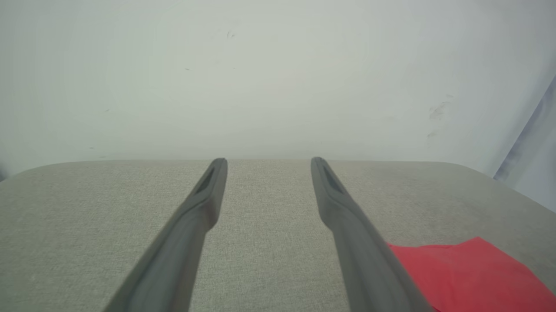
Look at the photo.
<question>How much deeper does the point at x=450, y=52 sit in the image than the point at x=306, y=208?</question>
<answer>34.3 cm</answer>
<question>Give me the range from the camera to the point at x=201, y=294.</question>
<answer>19.9 cm</answer>
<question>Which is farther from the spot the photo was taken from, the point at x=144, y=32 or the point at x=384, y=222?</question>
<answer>the point at x=144, y=32</answer>
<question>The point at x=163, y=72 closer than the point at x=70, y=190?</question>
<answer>no</answer>
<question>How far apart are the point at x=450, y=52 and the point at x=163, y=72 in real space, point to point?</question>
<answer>87.0 cm</answer>
